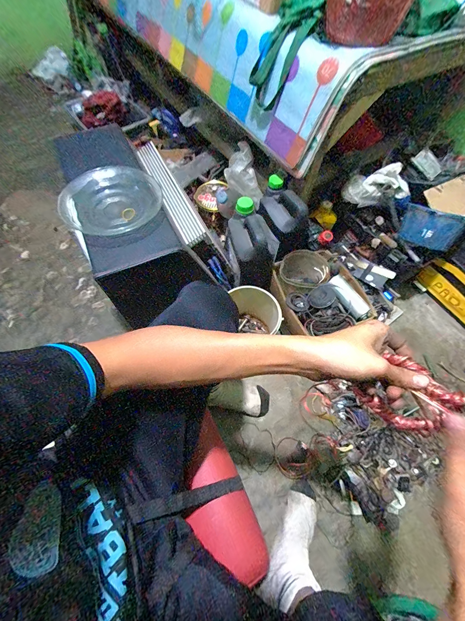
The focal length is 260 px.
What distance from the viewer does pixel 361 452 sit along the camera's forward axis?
69.9 cm

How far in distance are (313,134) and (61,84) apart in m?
2.034

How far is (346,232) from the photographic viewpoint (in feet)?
3.015

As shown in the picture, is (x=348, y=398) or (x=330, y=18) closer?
(x=330, y=18)

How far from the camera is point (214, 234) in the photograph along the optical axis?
3.457 feet

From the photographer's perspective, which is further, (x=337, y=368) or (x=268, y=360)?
(x=268, y=360)

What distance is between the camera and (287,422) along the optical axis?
0.749 m

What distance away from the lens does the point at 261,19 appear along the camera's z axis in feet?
2.089

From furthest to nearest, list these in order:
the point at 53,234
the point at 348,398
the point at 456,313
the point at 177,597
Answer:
the point at 53,234
the point at 456,313
the point at 348,398
the point at 177,597

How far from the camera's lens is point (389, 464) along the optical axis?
690 millimetres

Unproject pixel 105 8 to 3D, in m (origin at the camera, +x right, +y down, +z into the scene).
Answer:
(-0.564, -1.339, 1.137)

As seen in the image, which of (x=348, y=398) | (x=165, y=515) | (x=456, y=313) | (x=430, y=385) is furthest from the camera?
(x=456, y=313)

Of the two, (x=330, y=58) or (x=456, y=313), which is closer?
(x=330, y=58)

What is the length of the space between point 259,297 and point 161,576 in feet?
1.960

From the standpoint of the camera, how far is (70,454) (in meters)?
0.330

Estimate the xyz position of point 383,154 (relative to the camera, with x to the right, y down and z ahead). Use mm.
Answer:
(491, -507, 829)

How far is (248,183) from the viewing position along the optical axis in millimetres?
890

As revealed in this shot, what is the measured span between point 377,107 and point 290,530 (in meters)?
1.052

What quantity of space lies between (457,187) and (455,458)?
1059mm

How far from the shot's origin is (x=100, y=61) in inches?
54.16

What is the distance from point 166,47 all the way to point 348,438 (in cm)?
145.0

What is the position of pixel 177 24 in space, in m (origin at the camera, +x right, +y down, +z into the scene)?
(-0.179, -0.931, 0.834)

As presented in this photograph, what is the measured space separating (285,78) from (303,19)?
0.105 meters
